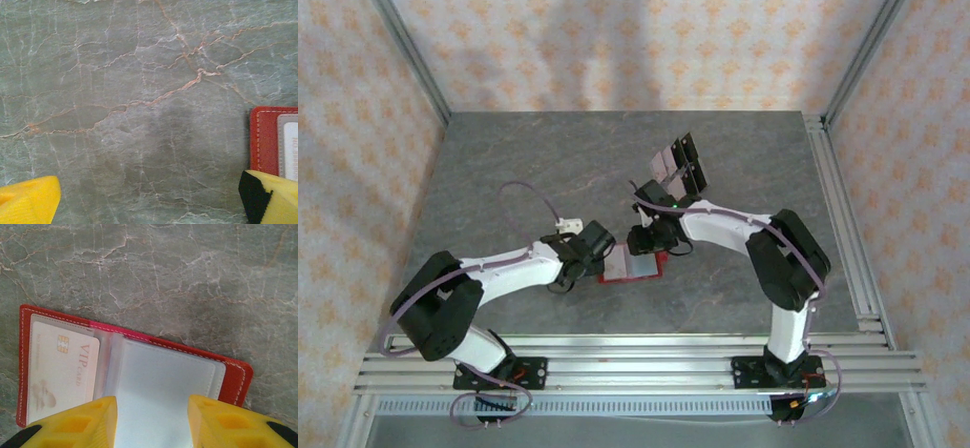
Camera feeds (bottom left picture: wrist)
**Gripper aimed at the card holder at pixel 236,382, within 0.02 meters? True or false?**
False.

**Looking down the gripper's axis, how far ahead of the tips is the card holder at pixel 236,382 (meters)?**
0.011

